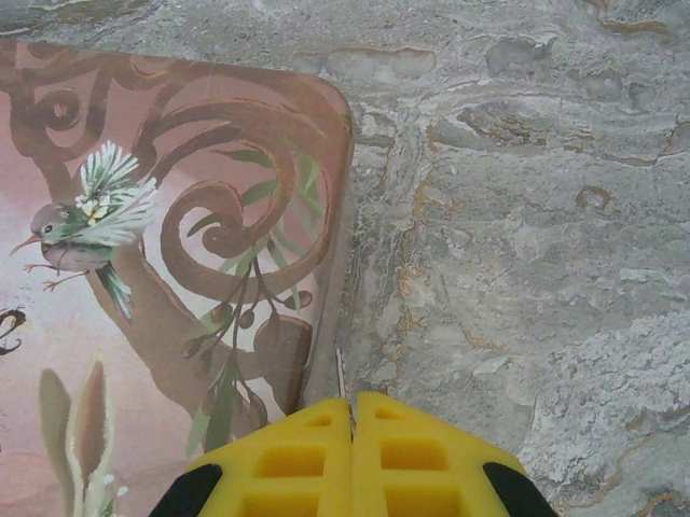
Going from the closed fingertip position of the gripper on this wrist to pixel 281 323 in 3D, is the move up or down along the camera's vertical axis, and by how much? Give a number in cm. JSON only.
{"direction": "up", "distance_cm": 2.1}

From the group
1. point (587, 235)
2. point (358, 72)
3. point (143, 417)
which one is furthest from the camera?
point (358, 72)

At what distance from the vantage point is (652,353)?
167mm

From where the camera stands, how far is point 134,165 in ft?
0.34

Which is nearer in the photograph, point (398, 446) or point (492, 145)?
point (398, 446)

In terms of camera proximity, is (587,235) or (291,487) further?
(587,235)

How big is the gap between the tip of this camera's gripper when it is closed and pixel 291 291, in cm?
3.1

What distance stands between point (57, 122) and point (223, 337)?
7.2cm

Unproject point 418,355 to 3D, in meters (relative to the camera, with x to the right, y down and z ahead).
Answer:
(0.030, 0.040, 0.173)

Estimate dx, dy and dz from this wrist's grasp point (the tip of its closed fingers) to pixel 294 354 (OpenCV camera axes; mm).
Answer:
(-13, -14, 1)

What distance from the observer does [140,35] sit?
218 mm

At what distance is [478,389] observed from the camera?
0.17 meters

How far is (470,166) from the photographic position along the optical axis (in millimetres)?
190

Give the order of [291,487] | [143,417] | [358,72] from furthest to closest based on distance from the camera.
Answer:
[358,72] > [143,417] > [291,487]

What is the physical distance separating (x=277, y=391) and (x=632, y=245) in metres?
0.17

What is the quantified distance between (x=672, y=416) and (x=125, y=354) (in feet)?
0.63

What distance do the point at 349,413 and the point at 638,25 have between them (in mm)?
233

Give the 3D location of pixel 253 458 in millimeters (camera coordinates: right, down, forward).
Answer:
(-15, 32, 67)

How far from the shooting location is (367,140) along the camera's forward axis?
7.71 inches

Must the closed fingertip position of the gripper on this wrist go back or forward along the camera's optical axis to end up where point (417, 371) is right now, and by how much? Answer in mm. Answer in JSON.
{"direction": "forward", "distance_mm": 78}

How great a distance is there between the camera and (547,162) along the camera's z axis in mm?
188

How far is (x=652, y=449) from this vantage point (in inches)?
6.27

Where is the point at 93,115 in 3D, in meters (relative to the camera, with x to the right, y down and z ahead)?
(-0.066, -0.037, 0.108)

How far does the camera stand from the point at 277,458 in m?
0.07

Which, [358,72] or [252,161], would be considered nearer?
[252,161]

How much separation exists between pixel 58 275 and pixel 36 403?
2.9 cm
